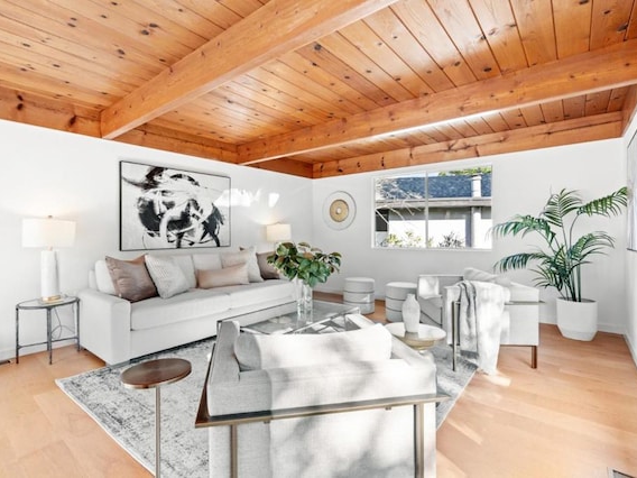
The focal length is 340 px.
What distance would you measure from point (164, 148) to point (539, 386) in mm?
4386

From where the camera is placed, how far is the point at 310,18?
5.60 feet

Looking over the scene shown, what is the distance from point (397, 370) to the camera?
1.20 m

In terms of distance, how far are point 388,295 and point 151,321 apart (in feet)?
8.95

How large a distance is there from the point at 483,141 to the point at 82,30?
4.51 metres

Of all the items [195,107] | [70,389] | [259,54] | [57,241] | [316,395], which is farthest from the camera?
[195,107]

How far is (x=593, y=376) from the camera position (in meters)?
2.73

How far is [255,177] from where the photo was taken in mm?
5274

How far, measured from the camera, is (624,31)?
232cm

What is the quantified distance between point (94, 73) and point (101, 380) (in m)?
2.39

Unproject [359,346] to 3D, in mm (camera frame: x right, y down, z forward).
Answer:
(153, 408, 1293)

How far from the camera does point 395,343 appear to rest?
4.87 feet

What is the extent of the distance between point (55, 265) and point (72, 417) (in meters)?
1.54

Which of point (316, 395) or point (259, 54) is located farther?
point (259, 54)

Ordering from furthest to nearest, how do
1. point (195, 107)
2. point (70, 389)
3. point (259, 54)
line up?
point (195, 107) > point (70, 389) > point (259, 54)

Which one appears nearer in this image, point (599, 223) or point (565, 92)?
point (565, 92)

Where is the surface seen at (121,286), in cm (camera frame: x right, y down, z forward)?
(-178, 43, 297)

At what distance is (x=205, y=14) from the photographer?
6.39ft

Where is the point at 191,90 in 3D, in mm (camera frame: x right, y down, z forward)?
(-918, -1068, 2384)

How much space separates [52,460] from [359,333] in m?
1.68

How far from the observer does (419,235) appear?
5.30 metres

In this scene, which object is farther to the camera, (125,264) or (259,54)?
(125,264)

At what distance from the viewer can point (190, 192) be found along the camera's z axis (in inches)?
169
